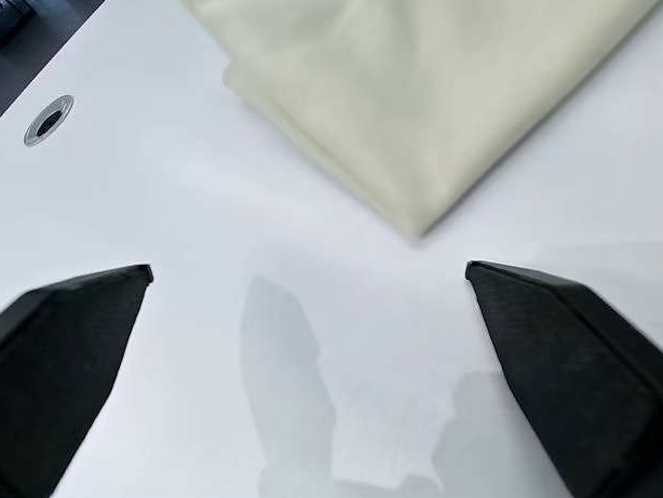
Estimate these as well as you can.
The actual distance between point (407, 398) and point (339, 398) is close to 1.0 inches.
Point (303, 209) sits 6.3 inches from the camera.
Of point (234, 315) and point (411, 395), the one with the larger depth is point (234, 315).
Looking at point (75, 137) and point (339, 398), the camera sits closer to point (339, 398).
